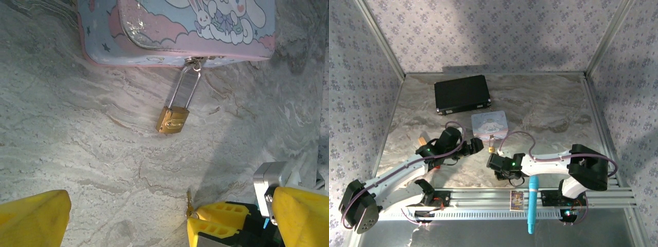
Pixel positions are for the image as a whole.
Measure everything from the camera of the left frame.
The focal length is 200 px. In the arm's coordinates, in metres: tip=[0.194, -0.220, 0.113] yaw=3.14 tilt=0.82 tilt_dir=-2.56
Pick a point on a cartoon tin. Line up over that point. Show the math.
Cartoon tin: at (154, 31)
Spot straight below the gripper: (87, 161)
Gap right in the picture: about 0.011 m
Gap up in the picture: about 0.086 m
Picture right, in the arm's axes = (cos(yaw), sin(yaw)) = (cos(3.14), sin(3.14)) = (-1.000, 0.002)
Picture up, in the arm's axes = (-sin(yaw), cos(yaw)) = (-0.002, -1.000)
Move = gap right * picture right + gap up * picture up = 0.011 * (-1.000, 0.002) + 0.086 * (-0.002, -1.000) = (-0.011, -0.086) m
Goal = tip + move = (0.194, -0.220) + (-0.011, -0.086) = (0.183, -0.306) m
Length of the move = sqrt((-0.011)^2 + (-0.086)^2) = 0.087 m
Lined up already (within 0.02 m)? 0.087 >= 0.02, so no
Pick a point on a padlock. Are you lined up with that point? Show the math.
Padlock: at (173, 119)
Spot straight below the gripper: (87, 161)
Gap right in the picture: about 0.078 m
Gap up in the picture: about 0.033 m
Picture right, in the arm's axes = (cos(yaw), sin(yaw)) = (cos(3.14), sin(3.14)) = (-1.000, 0.002)
Picture up, in the arm's axes = (-sin(yaw), cos(yaw)) = (-0.002, -1.000)
Move = gap right * picture right + gap up * picture up = 0.078 * (-1.000, 0.002) + 0.033 * (-0.002, -1.000) = (-0.078, -0.033) m
Goal = tip + move = (0.194, -0.220) + (-0.078, -0.033) = (0.116, -0.253) m
Length of the move = sqrt((-0.078)^2 + (-0.033)^2) = 0.085 m
Lined up (within 0.02 m)? 0.085 >= 0.02, so no
